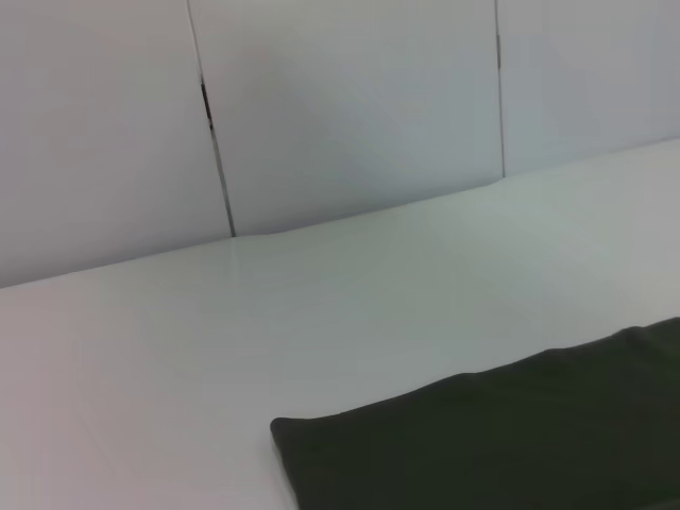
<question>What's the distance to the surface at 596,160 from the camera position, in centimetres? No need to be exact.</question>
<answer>96 cm</answer>
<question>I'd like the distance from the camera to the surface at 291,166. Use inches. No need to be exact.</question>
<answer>33 in</answer>
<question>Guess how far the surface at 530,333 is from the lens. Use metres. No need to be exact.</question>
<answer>0.50 m</answer>
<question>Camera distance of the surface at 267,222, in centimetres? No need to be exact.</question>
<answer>85 cm</answer>
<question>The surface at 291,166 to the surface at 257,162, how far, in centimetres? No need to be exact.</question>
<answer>4 cm</answer>
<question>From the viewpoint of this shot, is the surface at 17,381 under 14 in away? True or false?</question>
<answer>False</answer>
